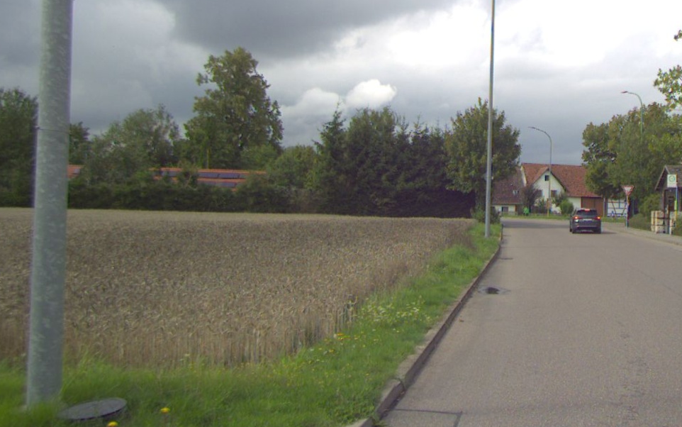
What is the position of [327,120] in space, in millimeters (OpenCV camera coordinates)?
(-983, -7336, 57787)

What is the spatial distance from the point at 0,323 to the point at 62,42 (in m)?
3.53

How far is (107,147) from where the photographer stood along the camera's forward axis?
63.5 meters

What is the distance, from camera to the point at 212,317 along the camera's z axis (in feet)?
23.5

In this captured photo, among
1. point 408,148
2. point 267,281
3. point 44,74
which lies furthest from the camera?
point 408,148

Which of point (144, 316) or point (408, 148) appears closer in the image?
point (144, 316)

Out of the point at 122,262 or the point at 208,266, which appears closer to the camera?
the point at 122,262

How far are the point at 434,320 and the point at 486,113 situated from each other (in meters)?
46.5

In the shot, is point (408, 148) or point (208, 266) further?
point (408, 148)

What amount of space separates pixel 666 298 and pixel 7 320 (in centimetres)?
928

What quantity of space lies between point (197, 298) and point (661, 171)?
36.5m

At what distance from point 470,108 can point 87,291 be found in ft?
159

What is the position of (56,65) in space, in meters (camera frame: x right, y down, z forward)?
(-1.80, -0.92, 4.88)

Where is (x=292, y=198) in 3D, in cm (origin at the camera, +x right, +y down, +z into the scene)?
(-376, -123, 5902)

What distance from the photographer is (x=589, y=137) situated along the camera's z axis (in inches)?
2606

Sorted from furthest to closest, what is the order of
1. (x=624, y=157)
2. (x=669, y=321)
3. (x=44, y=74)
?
(x=624, y=157), (x=669, y=321), (x=44, y=74)

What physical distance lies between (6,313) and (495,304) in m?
6.32

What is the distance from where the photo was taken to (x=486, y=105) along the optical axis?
181 ft

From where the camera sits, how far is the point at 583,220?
137 ft

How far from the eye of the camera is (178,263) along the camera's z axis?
12014mm

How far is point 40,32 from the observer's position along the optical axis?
4.73 metres

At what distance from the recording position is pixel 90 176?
62.2 meters

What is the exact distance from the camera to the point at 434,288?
11.3 metres
